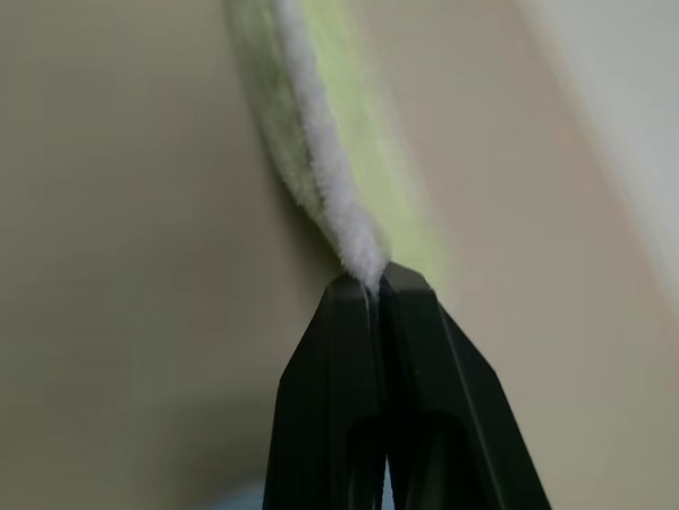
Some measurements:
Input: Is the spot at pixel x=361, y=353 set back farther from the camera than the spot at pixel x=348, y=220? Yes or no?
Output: no
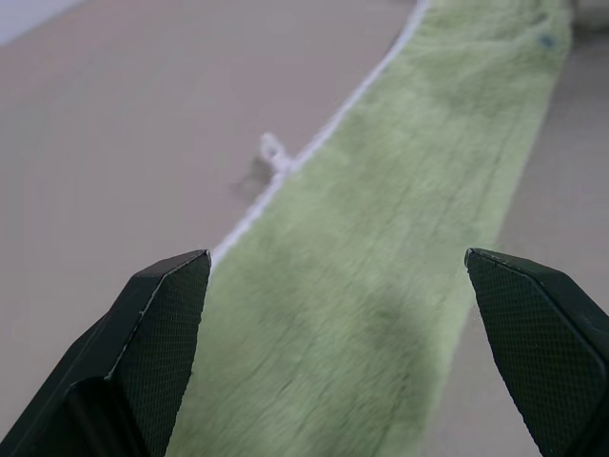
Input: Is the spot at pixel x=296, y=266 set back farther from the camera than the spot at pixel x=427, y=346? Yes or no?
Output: yes
